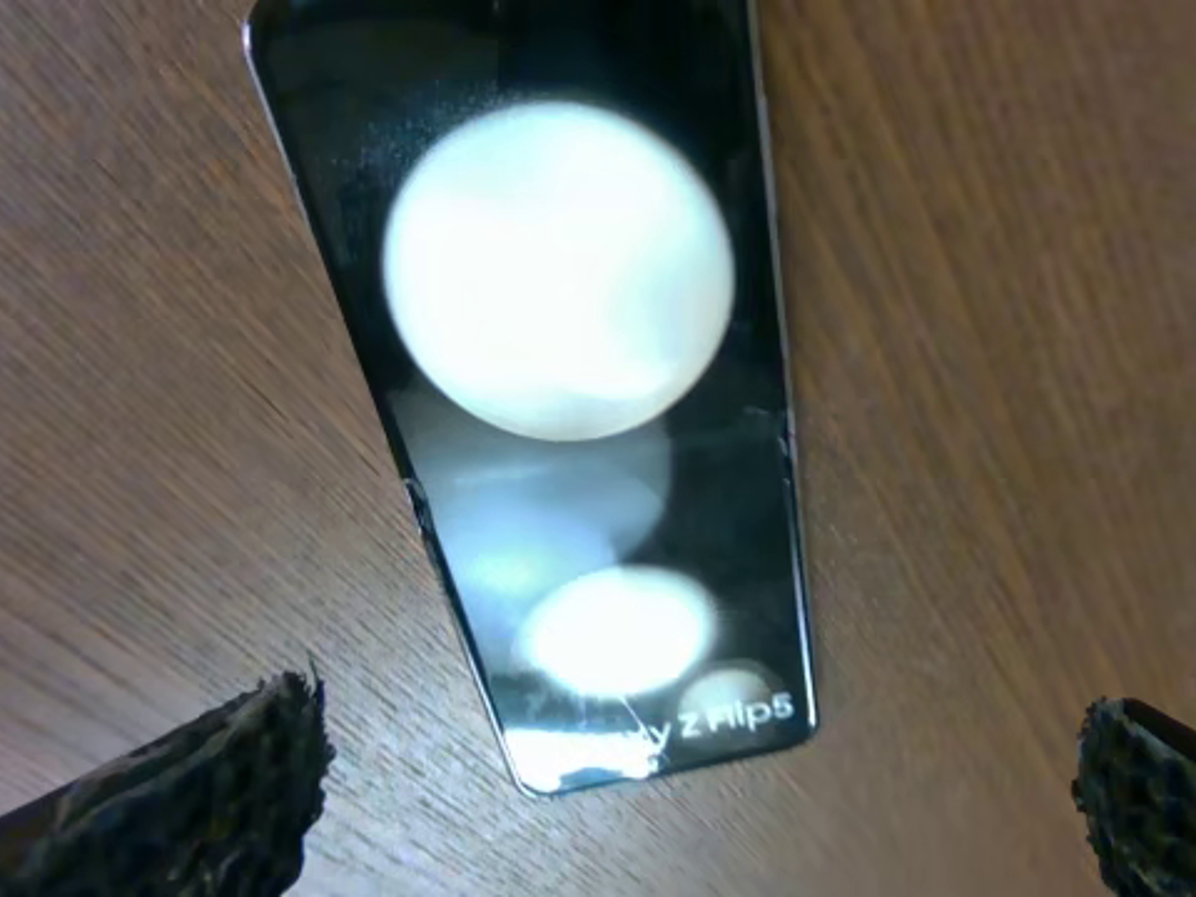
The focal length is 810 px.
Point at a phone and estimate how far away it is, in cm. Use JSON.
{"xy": [614, 531], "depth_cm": 15.8}
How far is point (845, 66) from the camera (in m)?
0.134
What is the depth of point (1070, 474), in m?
0.179
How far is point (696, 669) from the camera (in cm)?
17.6
